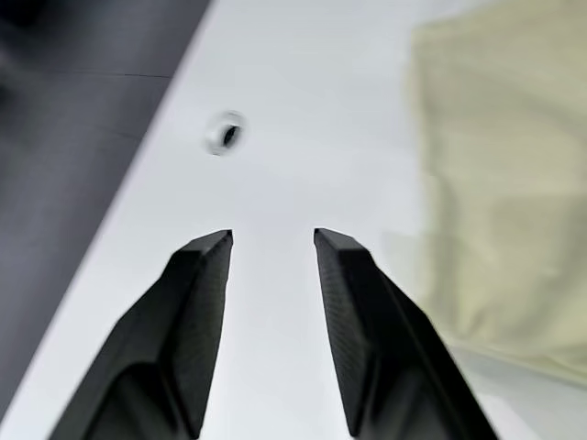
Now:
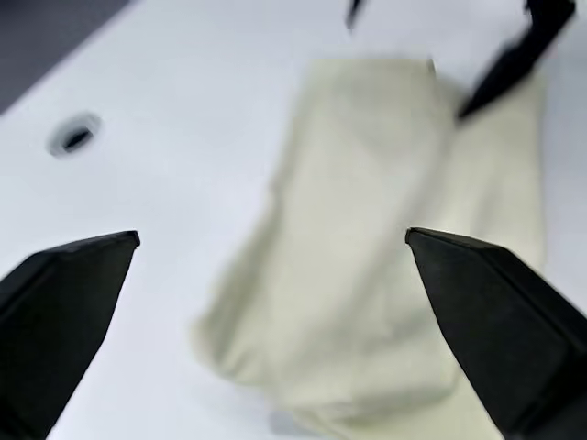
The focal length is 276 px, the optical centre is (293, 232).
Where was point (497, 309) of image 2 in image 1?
on the gripper
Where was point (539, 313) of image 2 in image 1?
on the gripper
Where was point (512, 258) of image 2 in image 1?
on the gripper
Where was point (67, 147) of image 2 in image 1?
[224, 143]
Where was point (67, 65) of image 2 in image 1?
[188, 68]
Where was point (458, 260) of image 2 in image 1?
on the gripper
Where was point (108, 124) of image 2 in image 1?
[252, 115]
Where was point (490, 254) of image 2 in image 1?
on the gripper
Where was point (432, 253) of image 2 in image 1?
on the gripper
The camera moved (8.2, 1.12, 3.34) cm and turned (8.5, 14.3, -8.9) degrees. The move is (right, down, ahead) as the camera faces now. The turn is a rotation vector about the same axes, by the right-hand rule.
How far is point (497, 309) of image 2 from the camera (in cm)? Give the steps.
In image 1: it moves with the camera, so can't triangulate
Depth by eye ~ 6.0 cm
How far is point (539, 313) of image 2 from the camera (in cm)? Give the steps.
In image 1: it moves with the camera, so can't triangulate
Depth by eye ~ 5.2 cm
